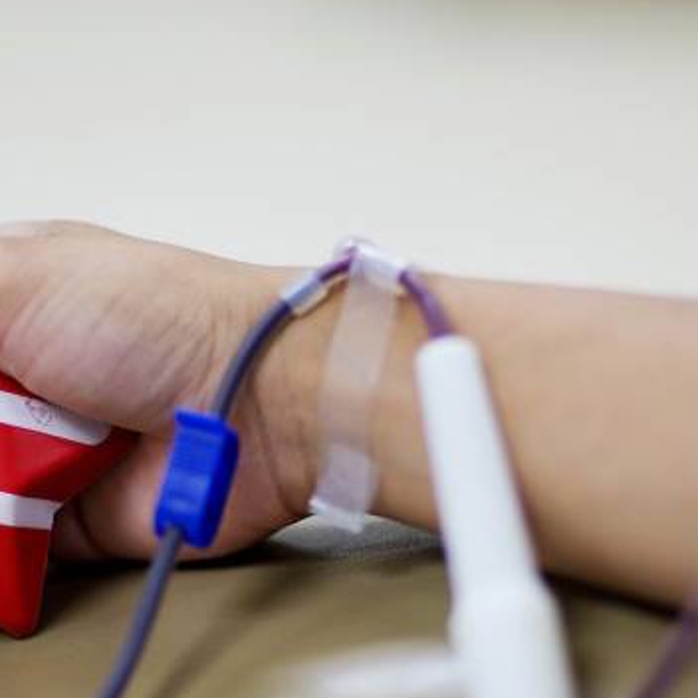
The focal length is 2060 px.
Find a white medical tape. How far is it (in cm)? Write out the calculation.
Location: (355, 387)
Edges: (336, 526), (373, 246)
Span in pixels = √((373 − 336)² + (526 − 246)²) = 282 px
True span ≈ 5.7 cm
Depth = focal length × true span / span in pixels = 2060 × 5.7 / 282 = 41.6 cm
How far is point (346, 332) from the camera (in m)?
0.419
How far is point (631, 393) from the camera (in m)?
0.379
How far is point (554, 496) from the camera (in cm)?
38.3
